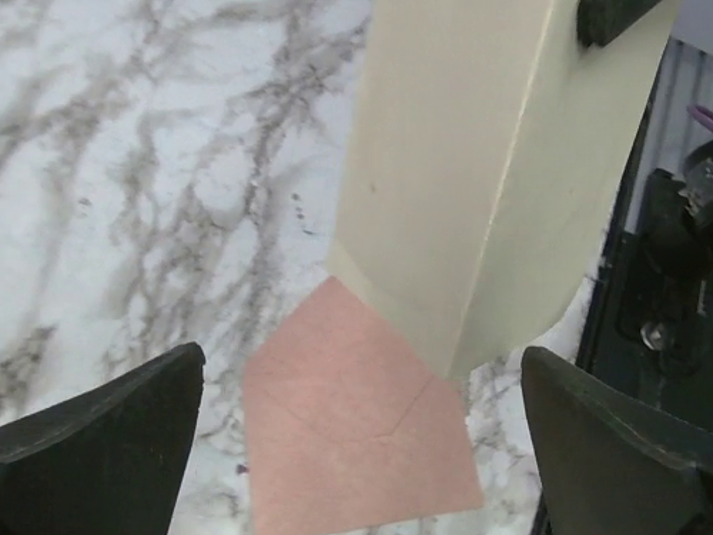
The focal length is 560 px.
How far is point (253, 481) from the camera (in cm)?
38.4
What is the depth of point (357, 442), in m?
0.407
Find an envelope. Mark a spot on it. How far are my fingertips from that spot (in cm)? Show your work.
Where the fingertips would meet: at (361, 360), depth ≈ 14.9 cm
Envelope: at (358, 442), depth ≈ 40.7 cm
Ahead = object depth - fingertip depth = 40.7 - 14.9 = 25.8 cm
Right of the fingertips ≈ -1.4 cm
Down from the fingertips ≈ 9.3 cm
Total distance = sqrt(ahead^2 + right^2 + down^2) = sqrt(25.8^2 + (-1.4)^2 + 9.3^2) = 27.5 cm
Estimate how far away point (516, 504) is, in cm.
41.4
